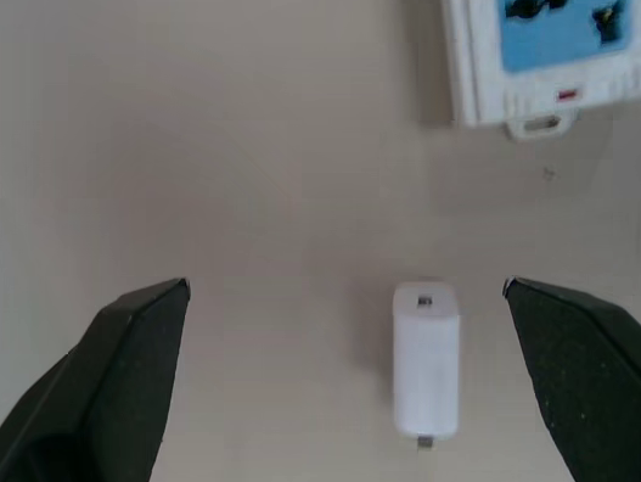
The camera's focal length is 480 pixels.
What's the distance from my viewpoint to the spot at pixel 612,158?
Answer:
16.7 centimeters
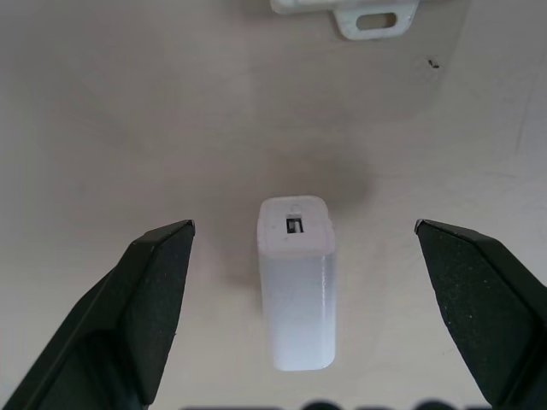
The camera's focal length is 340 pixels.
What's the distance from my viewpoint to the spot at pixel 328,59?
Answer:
10.0 centimeters
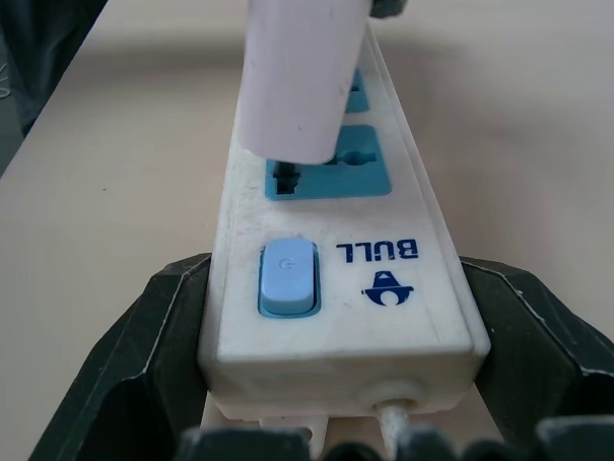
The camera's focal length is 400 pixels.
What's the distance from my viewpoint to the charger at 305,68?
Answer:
7.3 centimeters
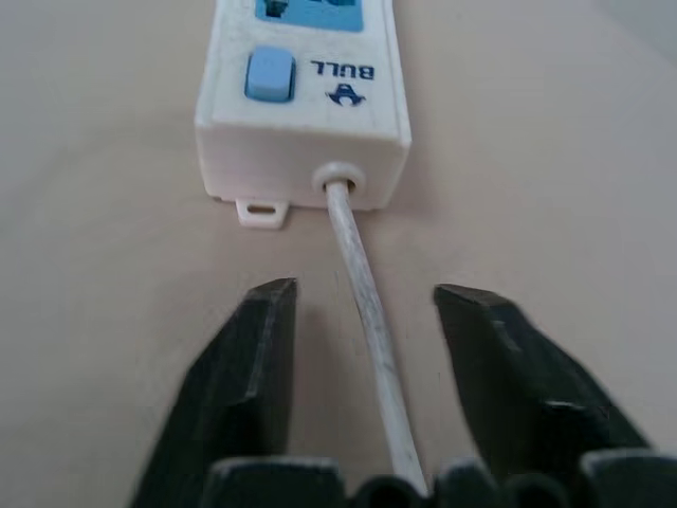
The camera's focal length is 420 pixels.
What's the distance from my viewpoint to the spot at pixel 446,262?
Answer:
15.6 centimeters
